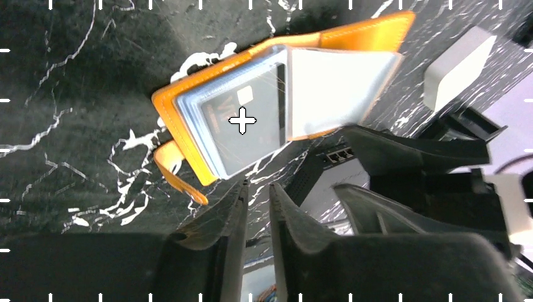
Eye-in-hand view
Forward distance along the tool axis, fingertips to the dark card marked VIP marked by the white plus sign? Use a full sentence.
Ignoring sideways offset, the dark card marked VIP marked by the white plus sign is ahead of the fingertips along the gripper's pointing direction by 43 mm.
